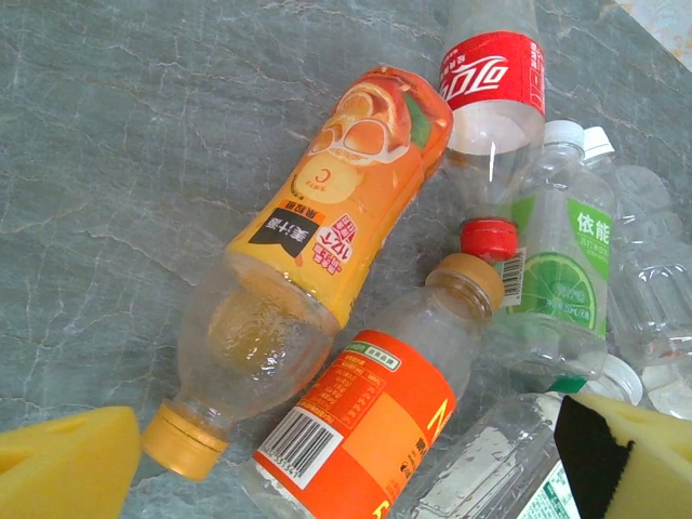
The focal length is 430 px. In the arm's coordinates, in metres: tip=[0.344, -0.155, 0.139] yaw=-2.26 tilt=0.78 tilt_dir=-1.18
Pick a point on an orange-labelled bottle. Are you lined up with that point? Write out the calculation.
Orange-labelled bottle: pixel (373, 434)
Spot straight below the gripper: (265, 392)
Error right in the picture ≈ 0.042 m
Error up in the picture ≈ -0.018 m
Picture right, in the arm's axes = (cos(yaw), sin(yaw)) = (cos(-2.26), sin(-2.26)) = (-0.636, -0.772)
Picture up, in the arm's axes = (-sin(yaw), cos(yaw)) = (0.772, -0.636)
Move = error right · picture right + error up · picture up = 0.042 · (-0.636, -0.772) + (-0.018) · (0.772, -0.636) = (-0.041, -0.021) m
Target = tip + move = (0.344, -0.155) + (-0.041, -0.021) = (0.303, -0.176) m
Length of the move = √((-0.041)² + (-0.021)²) = 0.046 m
Lined up (within 0.02 m)? 0.046 ≥ 0.02, so no
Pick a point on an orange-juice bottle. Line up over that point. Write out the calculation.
Orange-juice bottle: pixel (325, 227)
Spot straight below the gripper: (265, 392)
Error right in the picture ≈ 0.021 m
Error up in the picture ≈ 0.064 m
Picture right, in the arm's axes = (cos(yaw), sin(yaw)) = (cos(-2.26), sin(-2.26)) = (-0.636, -0.772)
Picture up, in the arm's axes = (-sin(yaw), cos(yaw)) = (0.772, -0.636)
Move = error right · picture right + error up · picture up = 0.021 · (-0.636, -0.772) + 0.064 · (0.772, -0.636) = (0.036, -0.057) m
Target = tip + move = (0.344, -0.155) + (0.036, -0.057) = (0.380, -0.212) m
Length of the move = √(0.036² + (-0.057)²) = 0.067 m
Lined up already (within 0.02 m)? 0.067 ≥ 0.02, so no
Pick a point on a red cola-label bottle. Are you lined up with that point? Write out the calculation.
Red cola-label bottle: pixel (492, 70)
Spot straight below the gripper: (265, 392)
Error right in the picture ≈ 0.121 m
Error up in the picture ≈ 0.167 m
Picture right, in the arm's axes = (cos(yaw), sin(yaw)) = (cos(-2.26), sin(-2.26)) = (-0.636, -0.772)
Picture up, in the arm's axes = (-sin(yaw), cos(yaw)) = (0.772, -0.636)
Move = error right · picture right + error up · picture up = 0.121 · (-0.636, -0.772) + 0.167 · (0.772, -0.636) = (0.052, -0.200) m
Target = tip + move = (0.344, -0.155) + (0.052, -0.200) = (0.396, -0.355) m
Length of the move = √(0.052² + (-0.200)²) = 0.207 m
Lined up (within 0.02 m)? 0.207 ≥ 0.02, so no
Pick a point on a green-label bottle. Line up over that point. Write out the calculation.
Green-label bottle: pixel (557, 261)
Spot straight below the gripper: (265, 392)
Error right in the picture ≈ 0.156 m
Error up in the picture ≈ 0.061 m
Picture right, in the arm's axes = (cos(yaw), sin(yaw)) = (cos(-2.26), sin(-2.26)) = (-0.636, -0.772)
Picture up, in the arm's axes = (-sin(yaw), cos(yaw)) = (0.772, -0.636)
Move = error right · picture right + error up · picture up = 0.156 · (-0.636, -0.772) + 0.061 · (0.772, -0.636) = (-0.052, -0.159) m
Target = tip + move = (0.344, -0.155) + (-0.052, -0.159) = (0.292, -0.314) m
Length of the move = √((-0.052)² + (-0.159)²) = 0.167 m
Lined up already (within 0.02 m)? 0.167 ≥ 0.02, so no
